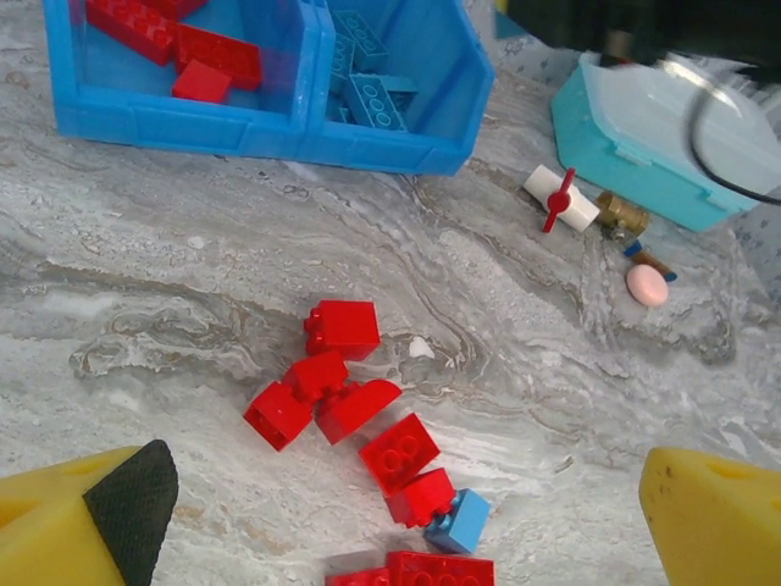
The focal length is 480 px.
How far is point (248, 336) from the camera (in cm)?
31.6
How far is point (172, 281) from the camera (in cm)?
31.0
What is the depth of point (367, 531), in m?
0.29
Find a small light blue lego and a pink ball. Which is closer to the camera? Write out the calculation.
Small light blue lego: pixel (459, 521), depth ≈ 28.6 cm
Pink ball: pixel (647, 285), depth ≈ 51.4 cm
Compare the depths: 28.6 < 51.4
Closer to the camera: small light blue lego
